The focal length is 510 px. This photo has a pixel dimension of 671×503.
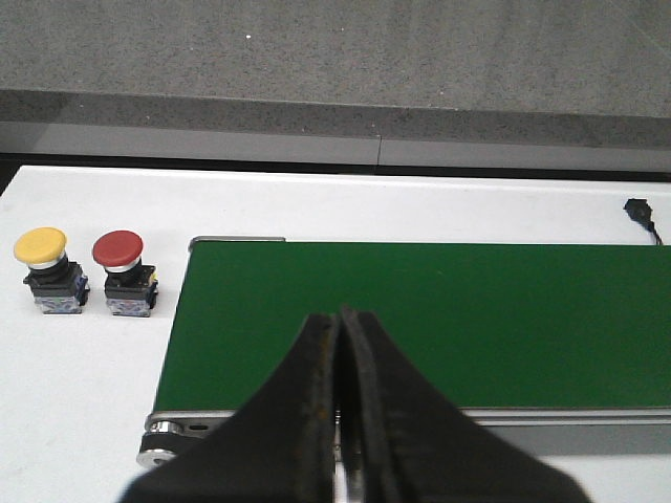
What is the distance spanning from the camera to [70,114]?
559 mm

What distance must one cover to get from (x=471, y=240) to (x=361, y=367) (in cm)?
47.6

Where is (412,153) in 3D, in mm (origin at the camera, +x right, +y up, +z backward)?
(89, 88, -605)

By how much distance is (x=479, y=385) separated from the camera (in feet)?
1.14

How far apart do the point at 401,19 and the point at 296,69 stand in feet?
0.69

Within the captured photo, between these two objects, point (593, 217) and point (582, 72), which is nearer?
point (593, 217)

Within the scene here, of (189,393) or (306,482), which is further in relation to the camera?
(189,393)

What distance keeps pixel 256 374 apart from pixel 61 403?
16.7 cm

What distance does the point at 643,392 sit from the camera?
35.1 centimetres

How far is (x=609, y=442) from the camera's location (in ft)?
1.22

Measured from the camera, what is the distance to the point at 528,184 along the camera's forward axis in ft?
2.04

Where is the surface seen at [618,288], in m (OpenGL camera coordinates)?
(0.226, -0.048, -0.416)

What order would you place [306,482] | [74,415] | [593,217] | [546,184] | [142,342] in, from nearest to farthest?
[306,482], [74,415], [142,342], [593,217], [546,184]

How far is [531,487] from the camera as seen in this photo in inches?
2.24

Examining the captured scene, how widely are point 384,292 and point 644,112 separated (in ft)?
1.27

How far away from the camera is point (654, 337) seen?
15.07 inches

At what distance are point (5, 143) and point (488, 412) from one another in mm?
578

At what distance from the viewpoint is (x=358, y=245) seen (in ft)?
1.43

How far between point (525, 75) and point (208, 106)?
0.37 meters

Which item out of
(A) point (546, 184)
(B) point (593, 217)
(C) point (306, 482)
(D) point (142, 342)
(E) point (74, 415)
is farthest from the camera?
(A) point (546, 184)

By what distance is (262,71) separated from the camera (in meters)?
0.59

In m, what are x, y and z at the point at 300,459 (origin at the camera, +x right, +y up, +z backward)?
(-0.004, -0.028, -0.062)

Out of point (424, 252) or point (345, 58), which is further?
point (345, 58)
